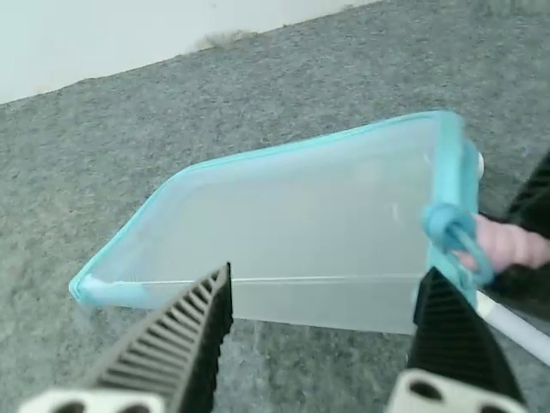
The distance from the camera to the spot at pixel 74,364 is 220 mm.
The photo places the spot at pixel 46,198 at a depth of 299 mm.
Measured from the camera, the spot at pixel 236,126 is 308 mm away.
Looking through the camera, the spot at pixel 504,388 is about 74 mm away.
Seen from the camera, the spot at pixel 405,70 lies at a depth of 311 mm.
The photo places the spot at pixel 56,195 at a depth of 299 mm.
The estimated distance from the spot at pixel 504,388 to the spot at pixel 46,198 is 316 mm.
